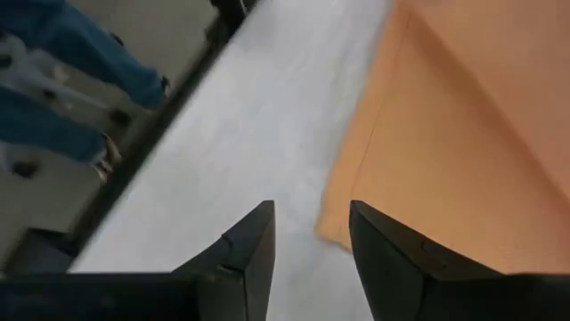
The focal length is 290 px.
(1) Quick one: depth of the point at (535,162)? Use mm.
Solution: 165 mm.
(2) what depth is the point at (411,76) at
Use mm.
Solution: 189 mm.
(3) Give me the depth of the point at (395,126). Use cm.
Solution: 17.8 cm.
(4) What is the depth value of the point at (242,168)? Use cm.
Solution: 17.7 cm.
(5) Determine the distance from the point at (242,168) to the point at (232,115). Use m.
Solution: 0.038 m.
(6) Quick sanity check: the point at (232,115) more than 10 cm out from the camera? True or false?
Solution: True.
